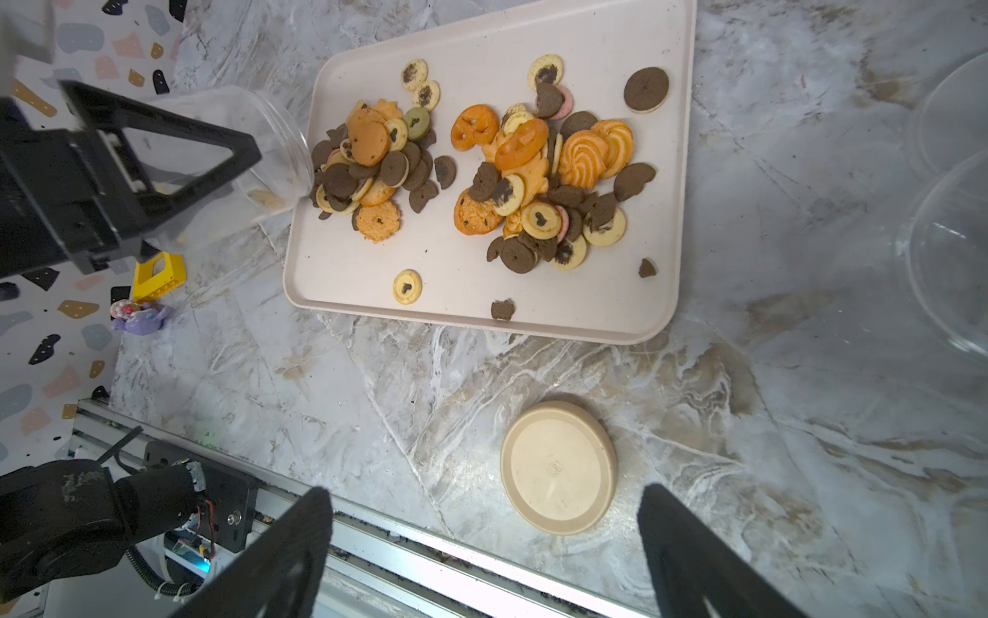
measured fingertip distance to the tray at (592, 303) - 19.3 cm
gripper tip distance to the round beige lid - 16.6 cm
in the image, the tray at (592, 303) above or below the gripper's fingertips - above
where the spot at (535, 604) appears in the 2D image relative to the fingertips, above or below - below
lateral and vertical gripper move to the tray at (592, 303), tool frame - 7.8 cm right and 2.8 cm down
